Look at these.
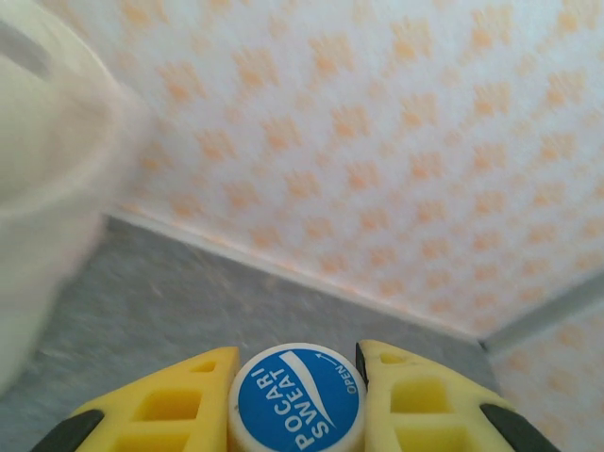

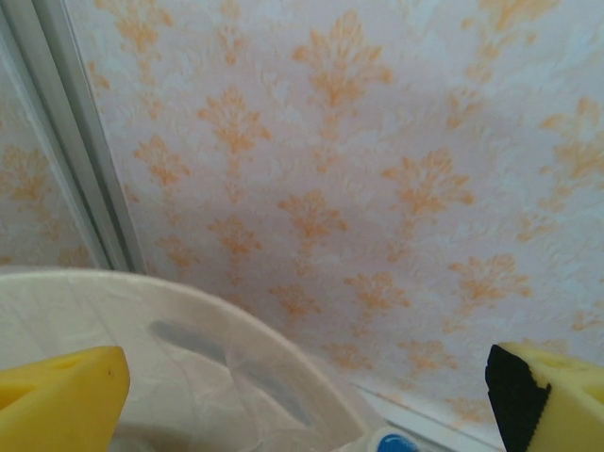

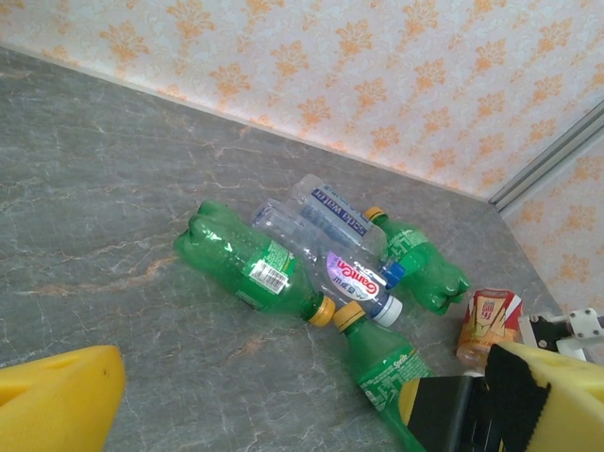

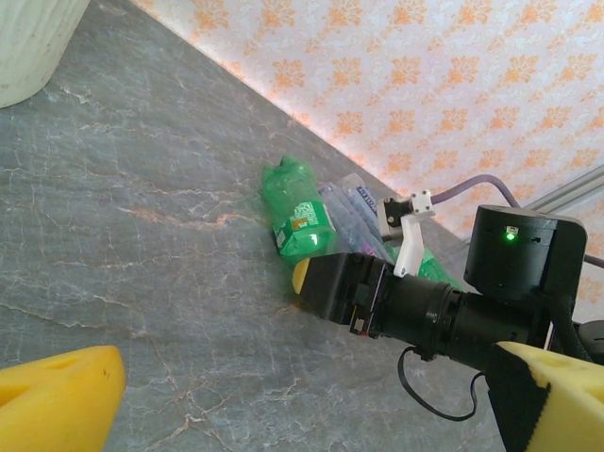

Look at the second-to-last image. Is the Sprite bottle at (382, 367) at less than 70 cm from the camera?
Yes.
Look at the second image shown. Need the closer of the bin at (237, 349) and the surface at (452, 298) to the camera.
bin at (237, 349)
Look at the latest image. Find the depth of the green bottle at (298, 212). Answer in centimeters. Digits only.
37.0
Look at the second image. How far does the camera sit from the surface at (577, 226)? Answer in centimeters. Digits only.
22.3
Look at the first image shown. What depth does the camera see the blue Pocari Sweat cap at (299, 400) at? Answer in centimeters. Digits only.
7.1
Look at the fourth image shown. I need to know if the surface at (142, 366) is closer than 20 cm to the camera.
No.
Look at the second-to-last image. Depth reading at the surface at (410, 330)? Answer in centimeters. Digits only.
43.1
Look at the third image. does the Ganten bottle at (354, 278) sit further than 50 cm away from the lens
No.
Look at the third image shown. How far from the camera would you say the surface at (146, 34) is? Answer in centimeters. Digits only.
47.9
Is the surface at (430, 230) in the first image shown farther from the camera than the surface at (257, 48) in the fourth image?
Yes.
